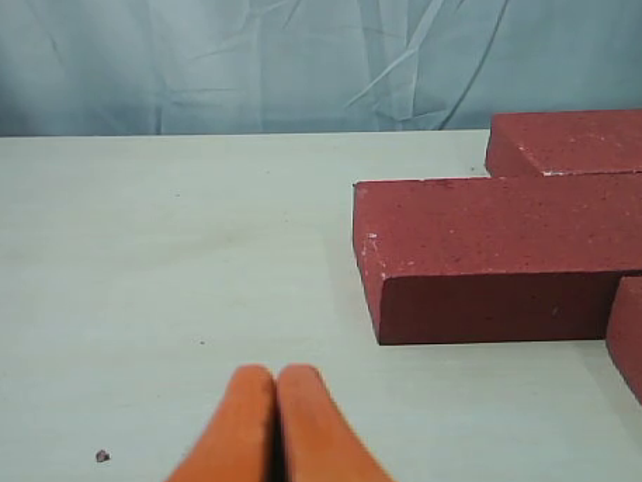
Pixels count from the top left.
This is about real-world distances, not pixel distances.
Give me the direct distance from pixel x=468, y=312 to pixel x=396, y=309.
0.041 m
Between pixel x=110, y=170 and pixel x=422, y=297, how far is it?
0.341 m
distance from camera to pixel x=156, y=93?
0.700 m
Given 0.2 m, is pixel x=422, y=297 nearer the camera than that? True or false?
False
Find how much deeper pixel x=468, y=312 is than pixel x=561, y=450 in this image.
0.055 m
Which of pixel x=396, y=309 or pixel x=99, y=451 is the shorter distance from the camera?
Pixel x=99, y=451
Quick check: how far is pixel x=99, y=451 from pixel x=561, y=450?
0.226 m
